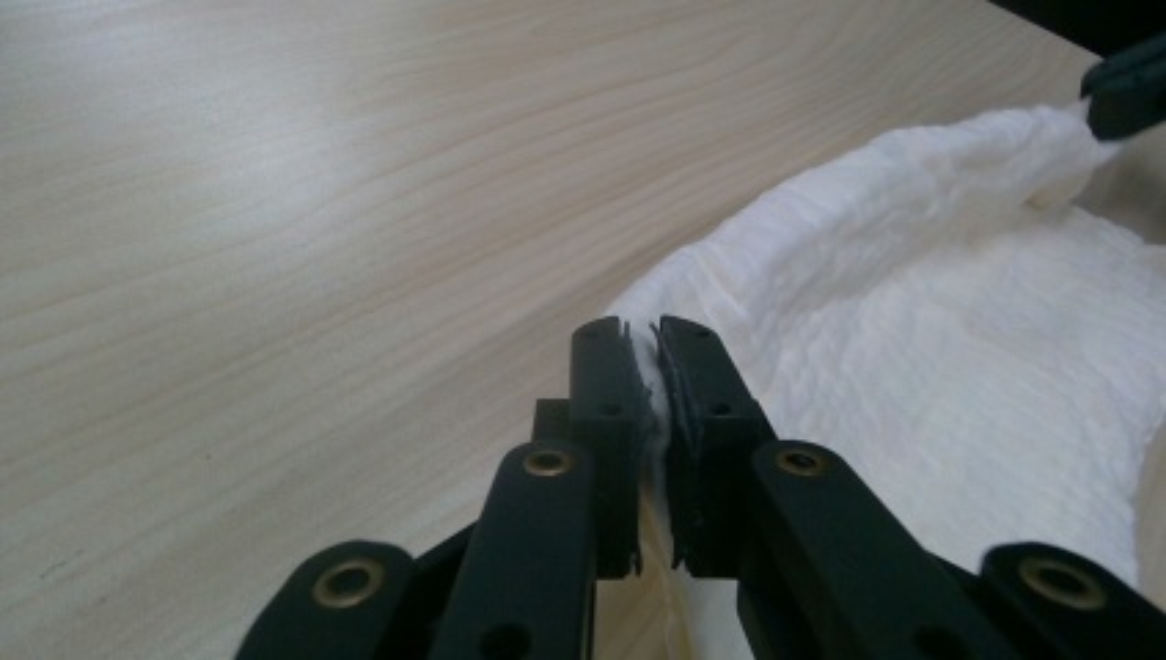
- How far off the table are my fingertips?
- about 4.3 centimetres
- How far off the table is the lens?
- about 13.2 centimetres
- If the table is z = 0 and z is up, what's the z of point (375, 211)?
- about 0.0 centimetres
